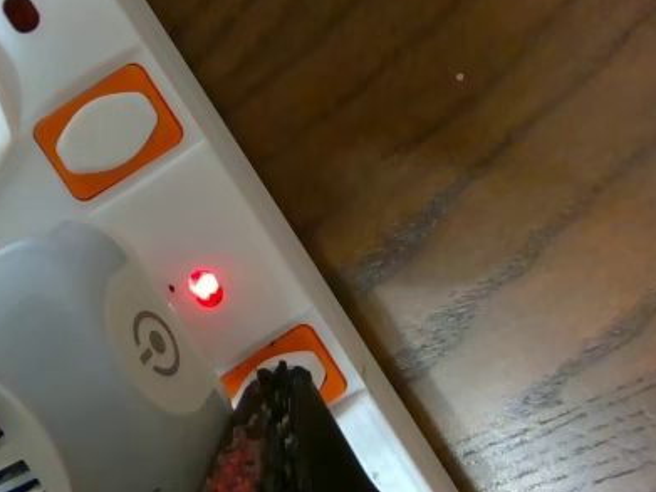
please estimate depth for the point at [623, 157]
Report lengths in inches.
Approximately 4.1 in.
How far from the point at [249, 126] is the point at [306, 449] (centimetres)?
Approximately 6.3 cm.
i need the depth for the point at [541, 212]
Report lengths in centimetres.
Approximately 10.9 cm.
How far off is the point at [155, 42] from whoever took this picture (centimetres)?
Approximately 9.1 cm.
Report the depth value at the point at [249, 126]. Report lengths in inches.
Approximately 4.2 in.
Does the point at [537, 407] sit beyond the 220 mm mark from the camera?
Nope.
